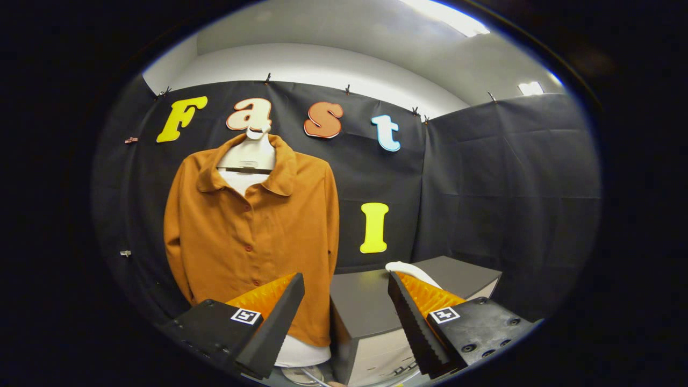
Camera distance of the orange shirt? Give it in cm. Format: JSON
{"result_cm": 32.3}

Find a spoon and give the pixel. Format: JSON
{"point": null}

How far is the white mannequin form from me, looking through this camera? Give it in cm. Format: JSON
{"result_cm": 35.2}

